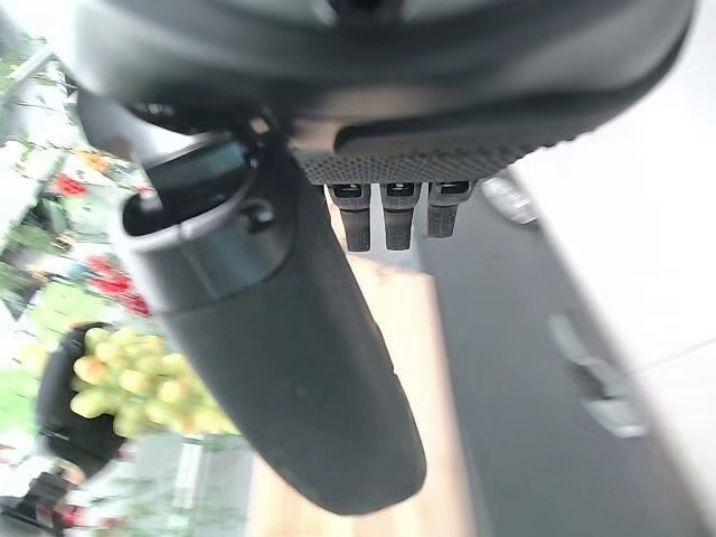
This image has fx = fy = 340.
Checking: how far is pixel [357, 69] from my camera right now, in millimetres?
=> About 44 mm from the camera.
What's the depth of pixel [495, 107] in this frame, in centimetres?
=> I'd estimate 5 cm.
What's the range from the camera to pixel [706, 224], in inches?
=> I'd say 20 in.
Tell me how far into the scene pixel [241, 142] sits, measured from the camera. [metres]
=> Roughly 0.05 m.
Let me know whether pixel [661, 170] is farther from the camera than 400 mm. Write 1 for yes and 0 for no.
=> 1
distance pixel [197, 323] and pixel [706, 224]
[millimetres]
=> Straight line: 729 mm.
